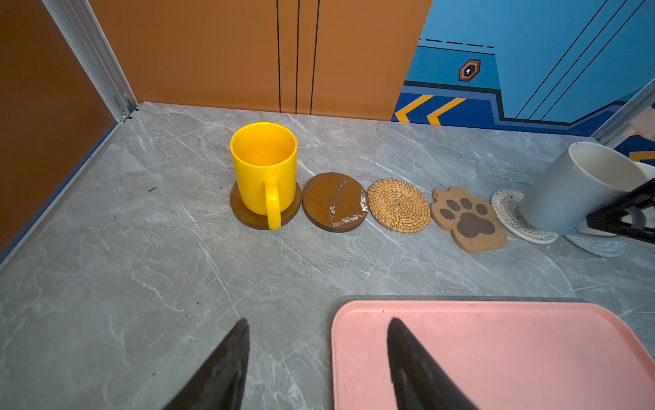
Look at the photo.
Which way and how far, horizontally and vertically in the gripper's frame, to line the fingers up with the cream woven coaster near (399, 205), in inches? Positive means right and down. (5.4, 3.6)
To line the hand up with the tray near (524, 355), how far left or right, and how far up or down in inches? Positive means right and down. (9.5, 7.2)
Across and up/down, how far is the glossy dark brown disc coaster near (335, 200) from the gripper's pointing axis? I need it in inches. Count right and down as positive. (1.2, 3.0)
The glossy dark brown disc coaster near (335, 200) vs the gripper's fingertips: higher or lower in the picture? higher
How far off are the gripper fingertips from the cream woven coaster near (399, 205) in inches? 12.7
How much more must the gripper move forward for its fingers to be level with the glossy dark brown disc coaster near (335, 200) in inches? 10.6
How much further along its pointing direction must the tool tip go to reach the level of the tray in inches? 3.9
